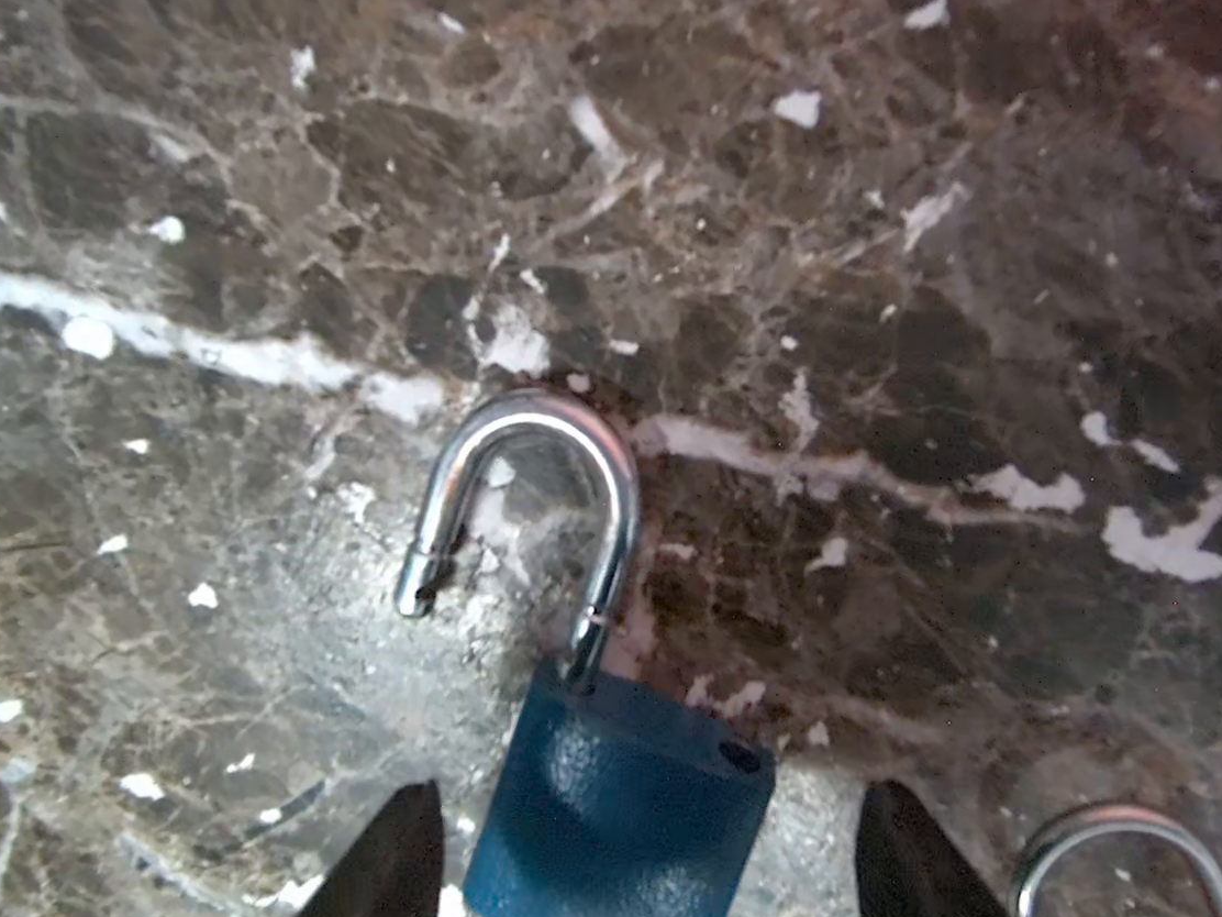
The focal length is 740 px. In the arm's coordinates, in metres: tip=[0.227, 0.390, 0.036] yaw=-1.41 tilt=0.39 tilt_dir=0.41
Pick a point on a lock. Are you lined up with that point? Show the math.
Lock: at (634, 791)
Going straight down, the gripper lands at: (640, 793)
Gap right in the picture: about -0.001 m
Gap up in the picture: about 0.000 m
Picture right, in the arm's axes = (cos(yaw), sin(yaw)) = (cos(-1.41), sin(-1.41)) = (0.160, -0.987)
Picture up, in the arm's axes = (-sin(yaw), cos(yaw)) = (0.987, 0.160)
Move = gap right * picture right + gap up * picture up = -0.001 * (0.160, -0.987) + 0.000 * (0.987, 0.160) = (0.000, 0.001) m
New position = tip + move = (0.227, 0.390) + (0.000, 0.001) = (0.227, 0.391) m
Distance to move = sqrt(0.000^2 + 0.001^2) = 0.001 m
Lined up (within 0.02 m)? 0.001 < 0.02, so yes
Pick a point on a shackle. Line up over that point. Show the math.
Shackle: at (517, 415)
Going straight down, the gripper lands at: (640, 793)
Gap right in the picture: about -0.019 m
Gap up in the picture: about 0.047 m
Picture right, in the arm's axes = (cos(yaw), sin(yaw)) = (cos(-1.41), sin(-1.41)) = (0.160, -0.987)
Picture up, in the arm's axes = (-sin(yaw), cos(yaw)) = (0.987, 0.160)
Move = gap right * picture right + gap up * picture up = -0.019 * (0.160, -0.987) + 0.047 * (0.987, 0.160) = (0.043, 0.026) m
New position = tip + move = (0.227, 0.390) + (0.043, 0.026) = (0.270, 0.416) m
Distance to move = sqrt(0.043^2 + 0.026^2) = 0.050 m
Lined up before the move (within 0.02 m)? 0.050 >= 0.02, so no
